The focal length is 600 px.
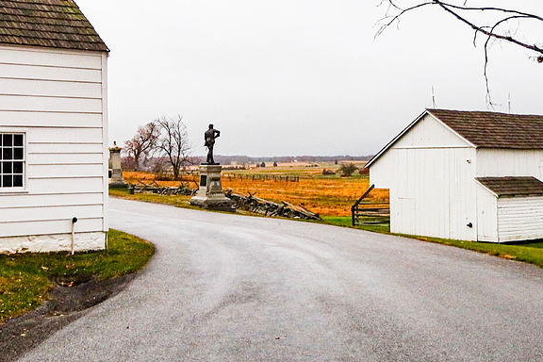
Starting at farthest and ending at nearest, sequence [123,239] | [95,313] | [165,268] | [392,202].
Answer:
[392,202] > [123,239] > [165,268] > [95,313]

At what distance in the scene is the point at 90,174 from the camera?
13079mm

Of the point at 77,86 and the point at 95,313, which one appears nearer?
the point at 95,313

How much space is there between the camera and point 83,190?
1302 centimetres

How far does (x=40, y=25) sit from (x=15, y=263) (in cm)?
521

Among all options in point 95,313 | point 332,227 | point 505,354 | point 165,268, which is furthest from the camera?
point 332,227

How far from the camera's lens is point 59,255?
12.6 meters

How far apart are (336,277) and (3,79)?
7.83m

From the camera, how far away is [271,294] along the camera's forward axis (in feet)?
30.8

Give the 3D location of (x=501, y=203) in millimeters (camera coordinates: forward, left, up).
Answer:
(21346, -7904, -741)

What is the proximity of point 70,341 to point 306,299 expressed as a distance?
11.8 feet

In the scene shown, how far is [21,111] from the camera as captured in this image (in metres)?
12.3

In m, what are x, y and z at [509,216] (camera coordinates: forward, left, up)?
(21.68, -8.31, -1.21)

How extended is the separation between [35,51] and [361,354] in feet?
31.5

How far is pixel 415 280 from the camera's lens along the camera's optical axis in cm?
1072

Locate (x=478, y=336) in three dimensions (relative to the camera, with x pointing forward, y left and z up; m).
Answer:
(7.26, -2.40, -1.79)

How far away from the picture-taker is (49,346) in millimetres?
6699

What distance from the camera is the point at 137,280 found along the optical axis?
34.3 feet

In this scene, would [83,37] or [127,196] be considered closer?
[83,37]

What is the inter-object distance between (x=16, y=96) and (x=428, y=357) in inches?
385

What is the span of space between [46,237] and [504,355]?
31.1 feet

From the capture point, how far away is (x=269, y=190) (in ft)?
188

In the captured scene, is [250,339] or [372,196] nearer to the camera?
[250,339]
